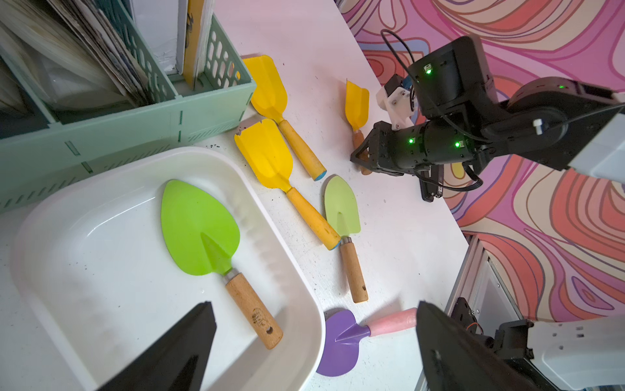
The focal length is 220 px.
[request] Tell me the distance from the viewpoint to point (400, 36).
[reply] 543 millimetres
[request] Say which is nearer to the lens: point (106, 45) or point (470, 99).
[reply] point (106, 45)
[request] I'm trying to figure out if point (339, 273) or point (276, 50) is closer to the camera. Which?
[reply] point (339, 273)
